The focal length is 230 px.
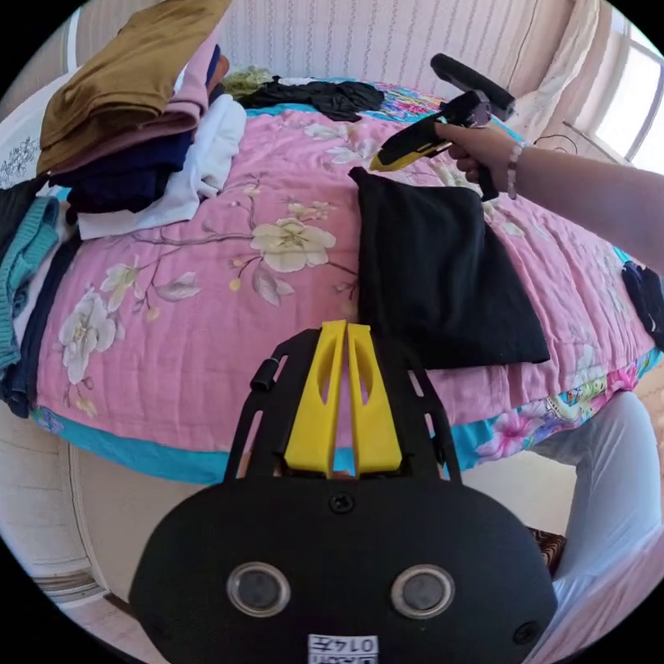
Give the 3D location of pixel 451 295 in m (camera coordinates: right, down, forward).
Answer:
(0.141, -0.042, 0.249)

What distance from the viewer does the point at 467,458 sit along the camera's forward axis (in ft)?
0.772

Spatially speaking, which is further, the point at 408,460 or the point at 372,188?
the point at 372,188

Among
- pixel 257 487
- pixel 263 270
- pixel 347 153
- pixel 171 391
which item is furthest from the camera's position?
pixel 347 153

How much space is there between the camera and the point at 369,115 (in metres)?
0.563

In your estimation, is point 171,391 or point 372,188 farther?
point 372,188

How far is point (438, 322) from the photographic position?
0.766ft

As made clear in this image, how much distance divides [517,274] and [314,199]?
0.330 metres

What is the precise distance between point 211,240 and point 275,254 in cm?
9.5

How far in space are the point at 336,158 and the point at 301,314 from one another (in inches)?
14.49

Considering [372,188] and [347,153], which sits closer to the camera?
[372,188]

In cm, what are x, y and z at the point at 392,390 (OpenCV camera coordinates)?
(2.2, 2.2, 8.2)

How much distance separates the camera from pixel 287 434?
0.069 meters

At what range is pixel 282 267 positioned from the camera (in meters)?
0.257

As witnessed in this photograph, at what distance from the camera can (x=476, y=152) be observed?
17.3 cm

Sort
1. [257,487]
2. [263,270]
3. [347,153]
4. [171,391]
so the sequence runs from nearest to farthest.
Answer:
[257,487] → [171,391] → [263,270] → [347,153]

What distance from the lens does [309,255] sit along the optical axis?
26.5cm

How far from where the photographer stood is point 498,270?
27.3cm

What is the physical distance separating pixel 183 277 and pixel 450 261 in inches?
13.36

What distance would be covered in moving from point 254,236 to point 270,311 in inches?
4.30

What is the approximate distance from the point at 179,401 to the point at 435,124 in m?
0.417

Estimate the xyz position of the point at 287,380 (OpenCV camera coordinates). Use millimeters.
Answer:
(-17, 19, 87)

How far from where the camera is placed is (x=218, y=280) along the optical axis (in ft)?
0.817
